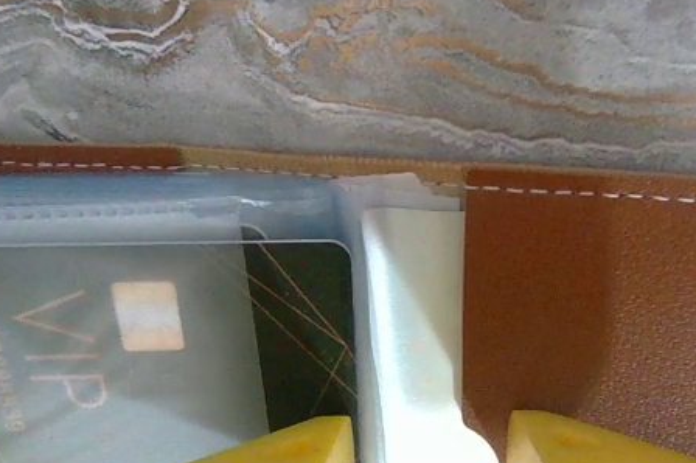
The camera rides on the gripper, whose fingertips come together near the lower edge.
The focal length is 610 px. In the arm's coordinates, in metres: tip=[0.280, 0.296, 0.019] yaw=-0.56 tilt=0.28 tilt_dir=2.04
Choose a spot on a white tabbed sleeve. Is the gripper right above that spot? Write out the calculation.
White tabbed sleeve: pixel (418, 369)
Where the gripper would land: (434, 441)
Offset right in the image ≈ -0.002 m
Offset up in the image ≈ 0.013 m
Image right, in the arm's axes = (cos(yaw), sin(yaw)) = (cos(-0.56), sin(-0.56)) = (0.847, -0.531)
Image up, in the arm's axes = (-sin(yaw), cos(yaw)) = (0.531, 0.847)
Move = offset right * image right + offset up * image up = -0.002 * (0.847, -0.531) + 0.013 * (0.531, 0.847) = (0.005, 0.012) m
Target = tip + move = (0.280, 0.296) + (0.005, 0.012) = (0.285, 0.308) m
Distance to move = sqrt(0.005^2 + 0.012^2) = 0.013 m
Lined up (within 0.02 m)? 0.013 < 0.02, so yes
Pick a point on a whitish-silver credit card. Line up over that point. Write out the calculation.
Whitish-silver credit card: pixel (84, 351)
Where the gripper would land: (434, 441)
Offset right in the image ≈ -0.049 m
Offset up in the image ≈ 0.016 m
Image right, in the arm's axes = (cos(yaw), sin(yaw)) = (cos(-0.56), sin(-0.56)) = (0.847, -0.531)
Image up, in the arm's axes = (-sin(yaw), cos(yaw)) = (0.531, 0.847)
Move = offset right * image right + offset up * image up = -0.049 * (0.847, -0.531) + 0.016 * (0.531, 0.847) = (-0.033, 0.040) m
Target = tip + move = (0.280, 0.296) + (-0.033, 0.040) = (0.247, 0.336) m
Distance to move = sqrt((-0.033)^2 + 0.040^2) = 0.052 m
Lined up before moving (within 0.02 m)? 0.052 >= 0.02, so no
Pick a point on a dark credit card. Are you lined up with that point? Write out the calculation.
Dark credit card: pixel (302, 319)
Where the gripper would land: (434, 441)
Offset right in the image ≈ -0.017 m
Offset up in the image ≈ 0.022 m
Image right, in the arm's axes = (cos(yaw), sin(yaw)) = (cos(-0.56), sin(-0.56)) = (0.847, -0.531)
Image up, in the arm's axes = (-sin(yaw), cos(yaw)) = (0.531, 0.847)
Move = offset right * image right + offset up * image up = -0.017 * (0.847, -0.531) + 0.022 * (0.531, 0.847) = (-0.003, 0.028) m
Target = tip + move = (0.280, 0.296) + (-0.003, 0.028) = (0.277, 0.324) m
Distance to move = sqrt((-0.003)^2 + 0.028^2) = 0.028 m
Lined up (within 0.02 m)? 0.028 >= 0.02, so no
